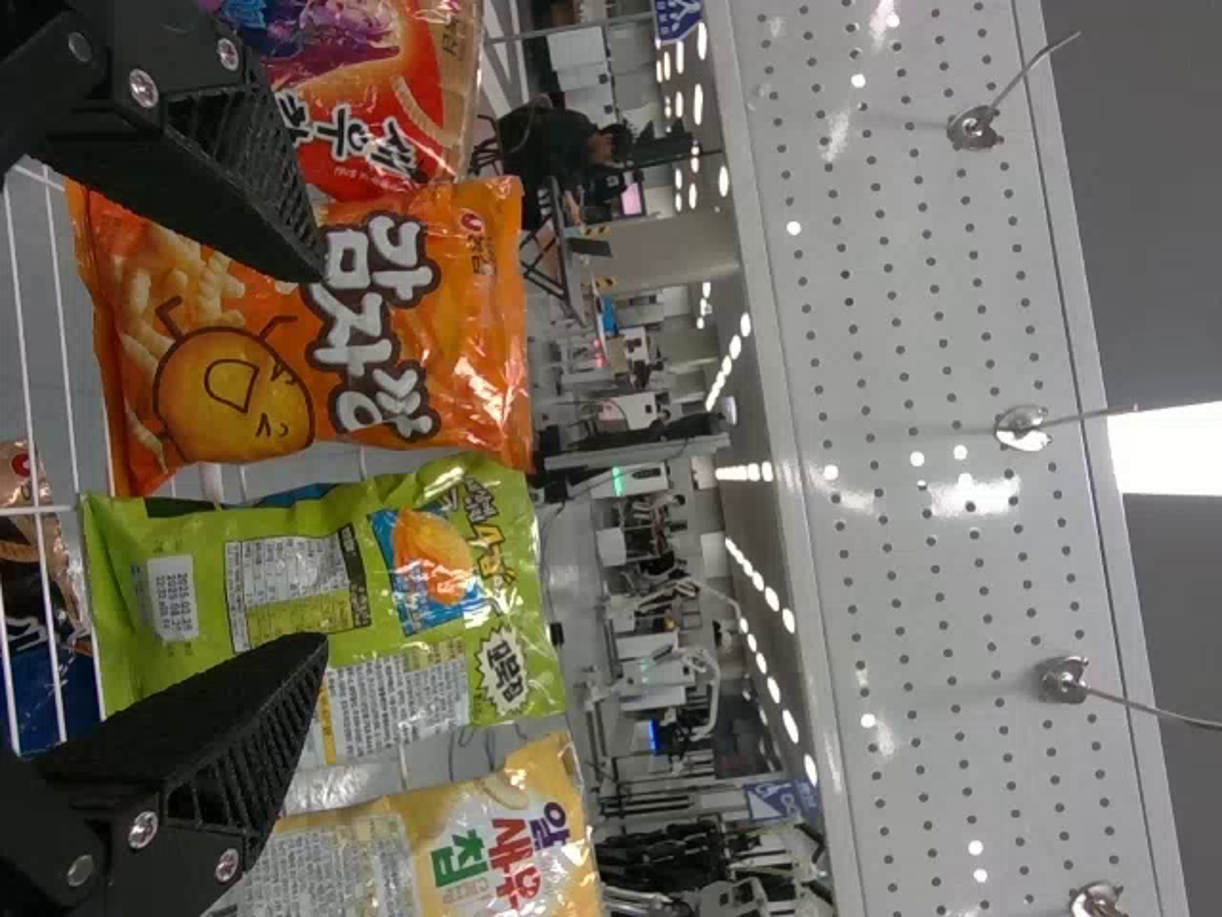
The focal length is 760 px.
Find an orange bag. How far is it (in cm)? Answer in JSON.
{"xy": [231, 363], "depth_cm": 37.9}
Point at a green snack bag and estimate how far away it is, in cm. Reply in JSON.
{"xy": [409, 568], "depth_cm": 40.1}
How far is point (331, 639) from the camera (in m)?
0.386
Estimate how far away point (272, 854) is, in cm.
37.2
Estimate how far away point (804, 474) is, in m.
0.433
